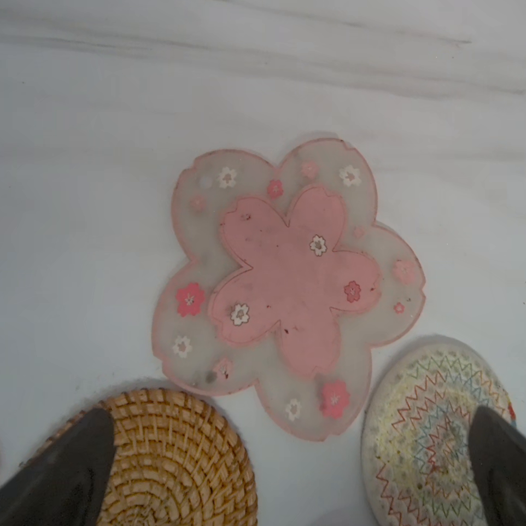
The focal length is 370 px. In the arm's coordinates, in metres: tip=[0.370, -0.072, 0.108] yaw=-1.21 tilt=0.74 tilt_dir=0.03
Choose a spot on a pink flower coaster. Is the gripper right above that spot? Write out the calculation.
Pink flower coaster: at (298, 283)
Spot straight below the gripper: (233, 373)
Gap right in the picture ≈ 0.034 m
Gap up in the picture ≈ 0.043 m
Picture right, in the arm's axes = (cos(yaw), sin(yaw)) = (cos(-1.21), sin(-1.21)) = (0.353, -0.936)
Picture up, in the arm's axes = (-sin(yaw), cos(yaw)) = (0.936, 0.353)
Move = gap right · picture right + gap up · picture up = 0.034 · (0.353, -0.936) + 0.043 · (0.936, 0.353) = (0.052, -0.017) m
Target = tip + move = (0.370, -0.072) + (0.052, -0.017) = (0.422, -0.089) m
Length of the move = √(0.052² + (-0.017)²) = 0.055 m
Lined up (within 0.02 m)? 0.055 ≥ 0.02, so no
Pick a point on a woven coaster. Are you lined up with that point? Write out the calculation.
Woven coaster: at (182, 488)
Spot straight below the gripper: (233, 373)
Gap right in the picture ≈ -0.023 m
Gap up in the picture ≈ -0.046 m
Picture right, in the arm's axes = (cos(yaw), sin(yaw)) = (cos(-1.21), sin(-1.21)) = (0.353, -0.936)
Picture up, in the arm's axes = (-sin(yaw), cos(yaw)) = (0.936, 0.353)
Move = gap right · picture right + gap up · picture up = -0.023 · (0.353, -0.936) + (-0.046) · (0.936, 0.353) = (-0.051, 0.005) m
Target = tip + move = (0.370, -0.072) + (-0.051, 0.005) = (0.319, -0.067) m
Length of the move = √((-0.051)² + 0.005²) = 0.051 m
Lined up (within 0.02 m)? 0.051 ≥ 0.02, so no
